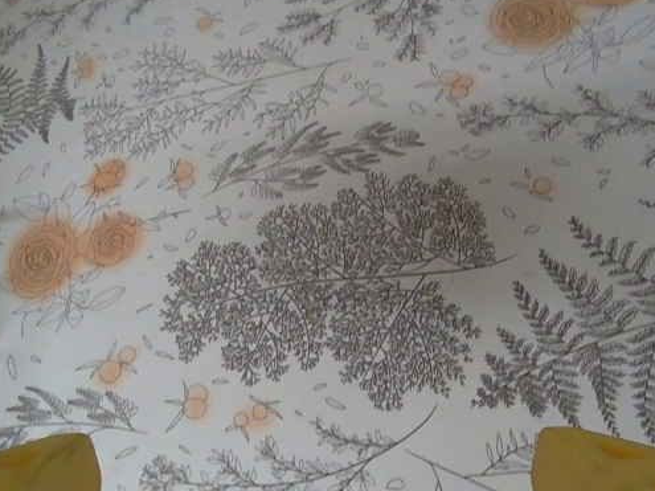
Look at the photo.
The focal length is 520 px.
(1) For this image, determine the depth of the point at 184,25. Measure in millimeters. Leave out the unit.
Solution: 307
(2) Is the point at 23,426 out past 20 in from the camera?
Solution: nope
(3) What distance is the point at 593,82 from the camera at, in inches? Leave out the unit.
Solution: 9.6
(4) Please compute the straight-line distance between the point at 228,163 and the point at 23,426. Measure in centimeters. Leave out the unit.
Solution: 16.3
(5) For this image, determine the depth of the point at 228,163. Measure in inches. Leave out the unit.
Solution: 10.5
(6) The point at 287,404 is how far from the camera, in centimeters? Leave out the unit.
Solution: 22.0
